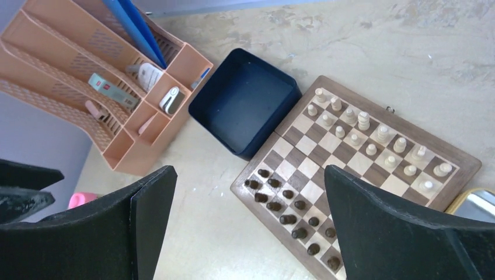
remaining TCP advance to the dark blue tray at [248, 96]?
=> About 36.0 cm.
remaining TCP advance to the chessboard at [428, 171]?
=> About 12.1 cm.
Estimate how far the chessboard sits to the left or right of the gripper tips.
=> 26.6 cm to the right to line up with the chessboard.
